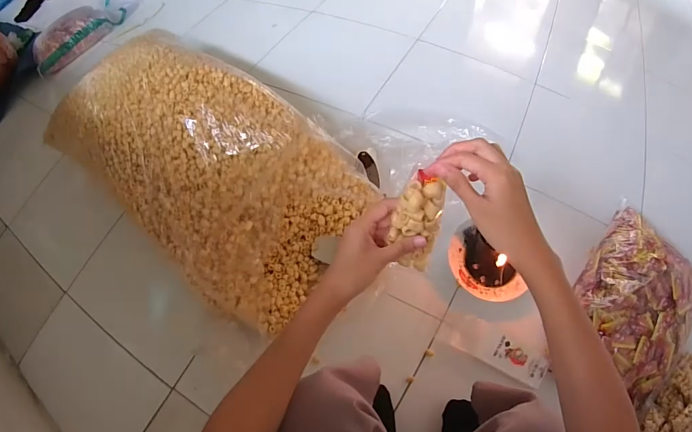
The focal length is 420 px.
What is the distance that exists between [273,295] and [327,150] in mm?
314

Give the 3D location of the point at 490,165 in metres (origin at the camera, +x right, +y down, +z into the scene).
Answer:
(0.126, -0.044, 0.345)

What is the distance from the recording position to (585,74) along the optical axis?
2470 mm

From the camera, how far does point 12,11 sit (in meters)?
1.83

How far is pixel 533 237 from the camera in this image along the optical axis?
1.049ft

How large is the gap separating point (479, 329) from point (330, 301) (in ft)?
1.57

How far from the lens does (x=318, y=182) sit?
0.85 meters

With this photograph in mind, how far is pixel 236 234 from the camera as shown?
0.78m

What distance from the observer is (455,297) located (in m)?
0.81

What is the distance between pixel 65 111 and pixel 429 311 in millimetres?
971

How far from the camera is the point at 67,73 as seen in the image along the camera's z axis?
1367mm

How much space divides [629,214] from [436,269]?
49.2 cm

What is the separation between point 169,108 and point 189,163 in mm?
126

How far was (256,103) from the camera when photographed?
82.6 cm

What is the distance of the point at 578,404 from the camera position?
0.895 feet

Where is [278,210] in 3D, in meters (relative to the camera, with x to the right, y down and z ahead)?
(-0.135, -0.011, 0.828)

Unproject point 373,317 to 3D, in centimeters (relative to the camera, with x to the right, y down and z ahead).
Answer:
(5.5, 19.5, 78.3)
